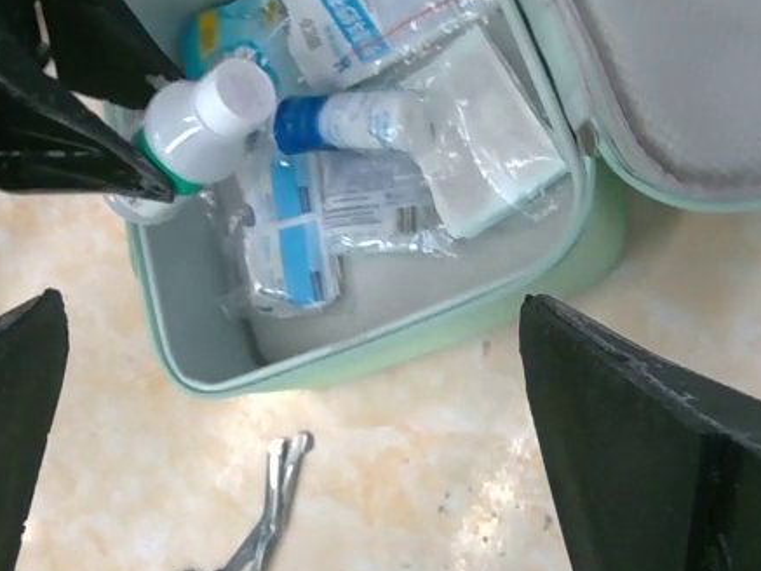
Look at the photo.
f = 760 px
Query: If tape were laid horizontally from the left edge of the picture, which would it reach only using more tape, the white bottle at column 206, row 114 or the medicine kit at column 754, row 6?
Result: the medicine kit
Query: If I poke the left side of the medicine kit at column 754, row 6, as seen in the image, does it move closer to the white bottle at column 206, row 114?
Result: no
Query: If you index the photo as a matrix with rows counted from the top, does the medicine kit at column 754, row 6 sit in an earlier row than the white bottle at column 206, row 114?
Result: yes
